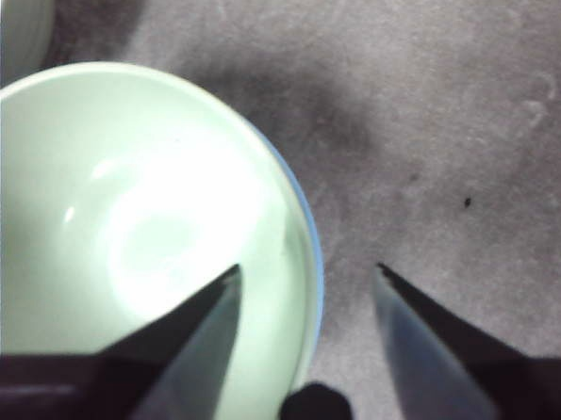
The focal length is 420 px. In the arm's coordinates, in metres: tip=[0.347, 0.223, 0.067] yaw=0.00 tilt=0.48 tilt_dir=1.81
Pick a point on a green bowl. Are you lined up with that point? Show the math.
Green bowl: at (141, 241)
Spot straight below the gripper: (308, 274)
Offset right in the picture ≈ -0.080 m
Offset up in the picture ≈ 0.009 m
Picture right, in the arm's axes = (cos(yaw), sin(yaw)) = (cos(0.00), sin(0.00)) = (1.000, 0.000)
Picture up, in the arm's axes = (-sin(yaw), cos(yaw)) = (0.000, 1.000)
Move = offset right × picture right + offset up × picture up = -0.080 × (1.000, 0.000) + 0.009 × (0.000, 1.000) = (-0.080, 0.009) m
Target = tip + move = (0.347, 0.223) + (-0.080, 0.009) = (0.267, 0.232) m
Distance to move = √((-0.080)² + 0.009²) = 0.081 m
Lined up (within 0.02 m)? 0.081 ≥ 0.02, so no
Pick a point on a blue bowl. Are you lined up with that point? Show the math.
Blue bowl: at (317, 266)
Spot straight below the gripper: (308, 274)
Offset right in the picture ≈ 0.002 m
Offset up in the picture ≈ 0.002 m
Picture right, in the arm's axes = (cos(yaw), sin(yaw)) = (cos(0.00), sin(0.00)) = (1.000, 0.000)
Picture up, in the arm's axes = (-sin(yaw), cos(yaw)) = (0.000, 1.000)
Move = offset right × picture right + offset up × picture up = 0.002 × (1.000, 0.000) + 0.002 × (0.000, 1.000) = (0.002, 0.002) m
Target = tip + move = (0.347, 0.223) + (0.002, 0.002) = (0.349, 0.225) m
Distance to move = √(0.002² + 0.002²) = 0.003 m
Lined up (within 0.02 m)? 0.003 < 0.02, so yes
